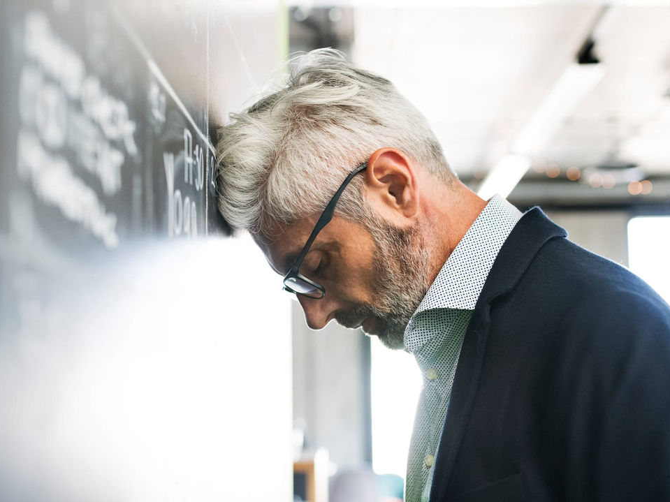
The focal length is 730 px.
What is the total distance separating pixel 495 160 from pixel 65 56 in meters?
7.61

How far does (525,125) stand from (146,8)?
17.7 ft

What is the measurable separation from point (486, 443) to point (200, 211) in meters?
0.49

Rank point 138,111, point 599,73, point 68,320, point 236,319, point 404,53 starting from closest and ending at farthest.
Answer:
1. point 68,320
2. point 138,111
3. point 236,319
4. point 599,73
5. point 404,53

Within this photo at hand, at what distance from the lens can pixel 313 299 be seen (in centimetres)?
132

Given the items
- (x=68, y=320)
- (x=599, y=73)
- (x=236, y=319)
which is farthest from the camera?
(x=599, y=73)

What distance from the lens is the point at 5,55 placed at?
1.18 feet

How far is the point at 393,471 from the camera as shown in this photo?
8916 millimetres

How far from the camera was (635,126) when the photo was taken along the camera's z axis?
652cm

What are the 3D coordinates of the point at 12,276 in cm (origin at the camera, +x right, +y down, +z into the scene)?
(-16, 1, 37)

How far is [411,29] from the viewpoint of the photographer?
4.38 meters

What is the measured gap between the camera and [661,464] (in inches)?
32.2

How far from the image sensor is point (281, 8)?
2.47 m

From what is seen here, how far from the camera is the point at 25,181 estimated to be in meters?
0.38

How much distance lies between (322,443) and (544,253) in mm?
8251

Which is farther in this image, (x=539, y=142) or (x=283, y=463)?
(x=539, y=142)

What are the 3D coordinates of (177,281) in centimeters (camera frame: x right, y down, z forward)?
(-17, 3, 80)

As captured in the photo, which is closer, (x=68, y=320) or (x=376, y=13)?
(x=68, y=320)

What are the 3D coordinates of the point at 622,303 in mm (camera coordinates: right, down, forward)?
(361, 66, 902)

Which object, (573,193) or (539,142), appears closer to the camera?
(539,142)

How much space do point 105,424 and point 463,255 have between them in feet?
2.41

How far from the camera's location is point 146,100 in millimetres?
657

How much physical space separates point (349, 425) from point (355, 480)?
2540 mm
